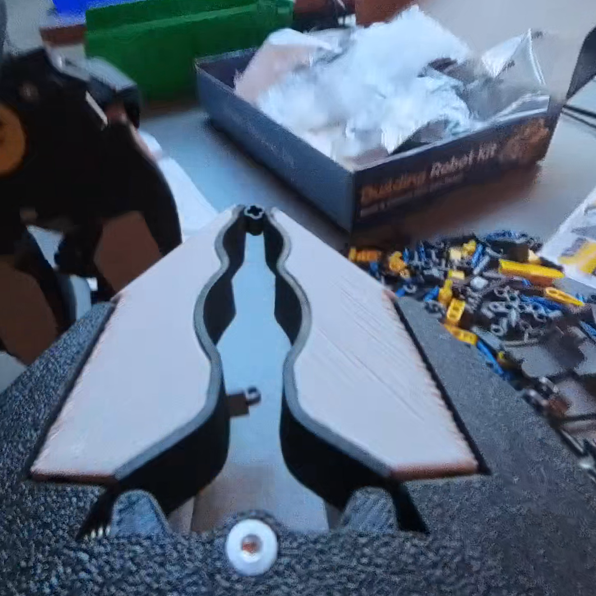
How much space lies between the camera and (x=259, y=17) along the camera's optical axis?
56.4cm

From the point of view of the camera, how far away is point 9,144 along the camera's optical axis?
5.38 inches

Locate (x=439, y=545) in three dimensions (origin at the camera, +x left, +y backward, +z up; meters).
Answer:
(-0.016, -0.057, -0.028)

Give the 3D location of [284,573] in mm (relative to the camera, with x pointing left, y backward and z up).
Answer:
(2, -53, -30)

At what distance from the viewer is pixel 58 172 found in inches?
5.77

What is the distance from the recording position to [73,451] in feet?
0.214

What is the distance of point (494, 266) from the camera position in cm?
33.8

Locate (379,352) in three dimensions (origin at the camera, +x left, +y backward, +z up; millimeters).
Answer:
(-14, -87, -9)

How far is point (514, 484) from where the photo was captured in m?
0.068

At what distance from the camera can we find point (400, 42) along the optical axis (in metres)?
0.448

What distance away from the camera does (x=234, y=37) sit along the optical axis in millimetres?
572

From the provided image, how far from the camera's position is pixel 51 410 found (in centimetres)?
7.0
